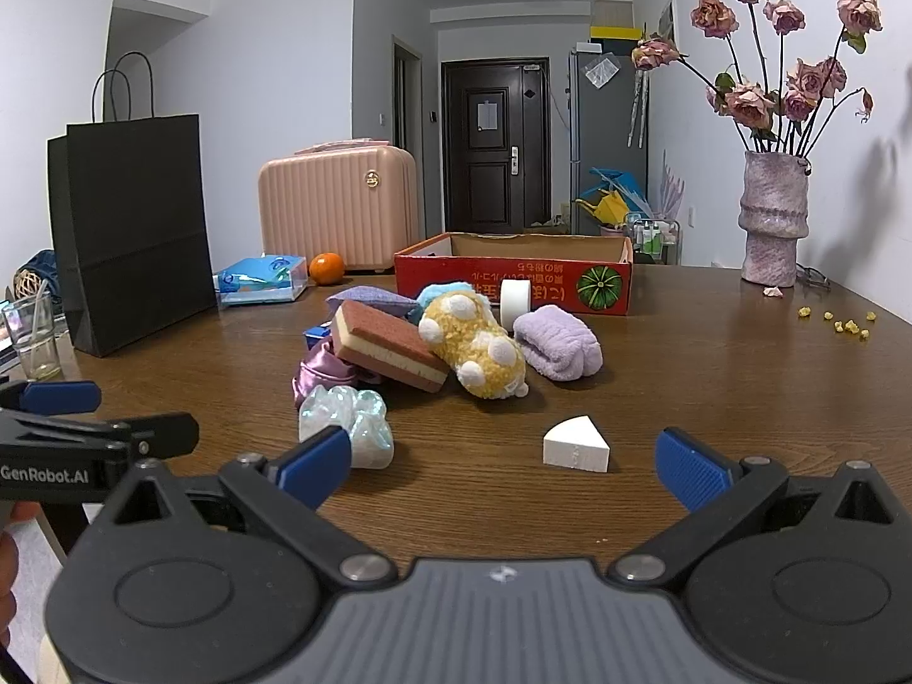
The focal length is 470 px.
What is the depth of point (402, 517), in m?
0.25
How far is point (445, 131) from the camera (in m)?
4.83
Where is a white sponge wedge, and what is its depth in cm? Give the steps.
Pixel: (577, 445)
Opposite edges: (543, 437), (609, 446)
Apparent span = sqrt((609 - 543)^2 + (446 - 437)^2) = 67 px
Real span: about 4.3 cm
Distance = focal length * real span / apparent span = 470 * 4.3 / 67 = 30.2 cm
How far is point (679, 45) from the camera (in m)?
1.95
